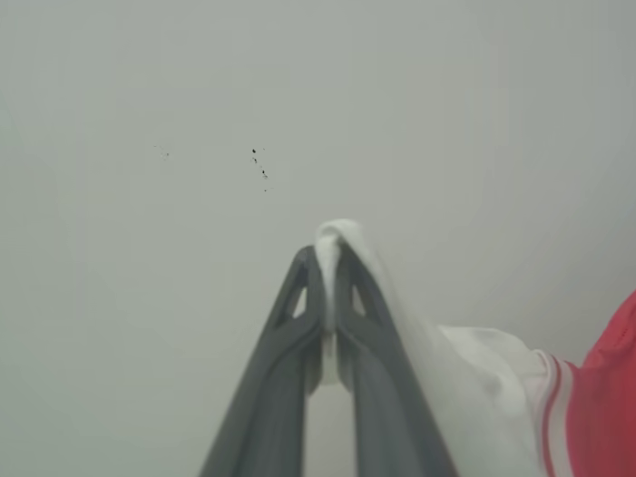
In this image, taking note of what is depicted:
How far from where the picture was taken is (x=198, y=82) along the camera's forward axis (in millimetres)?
445

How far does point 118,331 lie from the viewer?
1.473 feet

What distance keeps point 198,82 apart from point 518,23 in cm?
34.6

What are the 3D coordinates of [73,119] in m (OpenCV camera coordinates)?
(-0.235, -0.116, 0.439)

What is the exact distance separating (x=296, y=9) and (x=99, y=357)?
40.1cm

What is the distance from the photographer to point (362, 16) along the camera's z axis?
1.492ft

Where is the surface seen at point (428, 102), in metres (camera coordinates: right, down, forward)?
(0.119, -0.146, 0.463)

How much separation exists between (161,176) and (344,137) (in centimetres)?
18.6

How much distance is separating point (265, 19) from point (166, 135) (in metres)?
0.154

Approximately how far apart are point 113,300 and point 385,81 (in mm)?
351

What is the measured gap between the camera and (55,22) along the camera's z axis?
43.4 centimetres

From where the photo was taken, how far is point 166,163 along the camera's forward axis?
1.461ft

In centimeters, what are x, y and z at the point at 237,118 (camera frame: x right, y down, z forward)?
(-8.0, -12.1, 44.9)

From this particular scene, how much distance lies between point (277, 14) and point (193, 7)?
3.25 inches

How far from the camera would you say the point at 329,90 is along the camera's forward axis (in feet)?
1.492

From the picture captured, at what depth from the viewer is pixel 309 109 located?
45.4cm

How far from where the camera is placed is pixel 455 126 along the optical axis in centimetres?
46.7

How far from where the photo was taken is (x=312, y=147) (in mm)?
455
